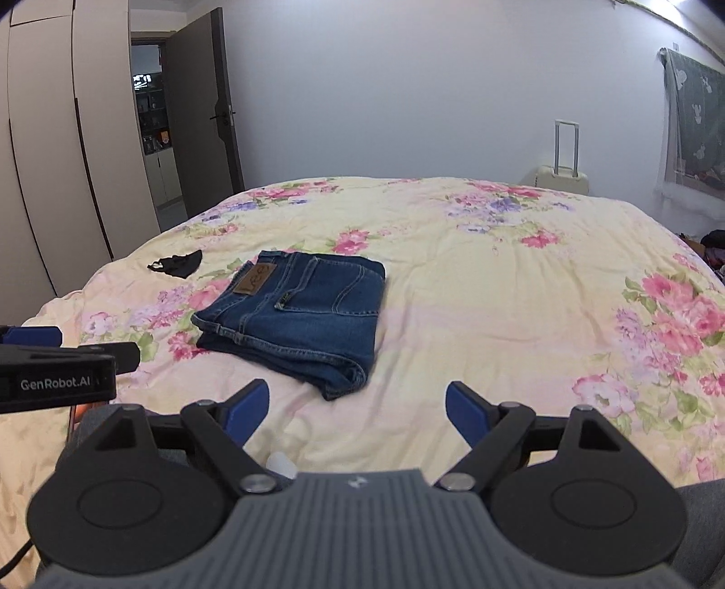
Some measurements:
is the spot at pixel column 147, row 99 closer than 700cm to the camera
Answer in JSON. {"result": true}
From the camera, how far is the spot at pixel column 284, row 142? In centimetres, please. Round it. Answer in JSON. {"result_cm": 239}
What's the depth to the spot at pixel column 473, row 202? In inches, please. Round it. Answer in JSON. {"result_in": 36}
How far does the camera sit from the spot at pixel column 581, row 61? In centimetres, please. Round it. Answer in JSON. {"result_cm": 140}
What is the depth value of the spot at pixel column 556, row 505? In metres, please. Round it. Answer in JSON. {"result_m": 0.04}
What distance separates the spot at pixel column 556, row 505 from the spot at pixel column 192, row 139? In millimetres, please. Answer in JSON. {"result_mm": 3179}
